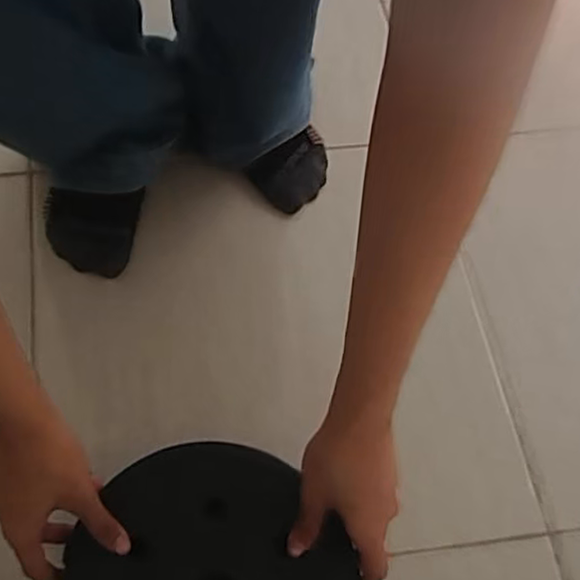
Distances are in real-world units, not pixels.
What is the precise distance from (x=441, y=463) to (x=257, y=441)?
0.161 m

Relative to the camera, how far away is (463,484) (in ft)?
1.730

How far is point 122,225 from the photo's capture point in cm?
59.0

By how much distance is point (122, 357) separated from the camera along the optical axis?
53.3cm

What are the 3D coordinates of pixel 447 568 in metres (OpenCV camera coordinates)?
(0.121, 0.215, 0.485)

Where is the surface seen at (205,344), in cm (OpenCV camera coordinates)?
(-7.2, 4.7, 53.9)

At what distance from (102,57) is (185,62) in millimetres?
94

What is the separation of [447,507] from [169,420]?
23.6 centimetres

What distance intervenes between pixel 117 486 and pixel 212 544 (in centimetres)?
7.4

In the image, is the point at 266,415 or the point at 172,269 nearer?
the point at 266,415

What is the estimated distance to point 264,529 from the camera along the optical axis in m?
0.409

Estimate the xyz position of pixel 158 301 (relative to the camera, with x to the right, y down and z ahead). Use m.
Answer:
(-0.116, 0.011, 0.558)

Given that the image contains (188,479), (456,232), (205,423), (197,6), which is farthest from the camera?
(205,423)

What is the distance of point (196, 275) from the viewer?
578mm

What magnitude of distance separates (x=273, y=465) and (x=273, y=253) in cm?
23.0

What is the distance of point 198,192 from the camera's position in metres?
0.620

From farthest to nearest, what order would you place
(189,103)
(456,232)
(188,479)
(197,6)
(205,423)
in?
(189,103), (205,423), (197,6), (188,479), (456,232)

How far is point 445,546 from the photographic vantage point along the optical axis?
49.6cm

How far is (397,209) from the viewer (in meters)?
0.295

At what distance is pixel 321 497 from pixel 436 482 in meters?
0.186

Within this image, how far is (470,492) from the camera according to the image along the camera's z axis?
521mm

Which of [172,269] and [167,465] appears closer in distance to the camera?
[167,465]

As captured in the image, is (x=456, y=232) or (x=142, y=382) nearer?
(x=456, y=232)
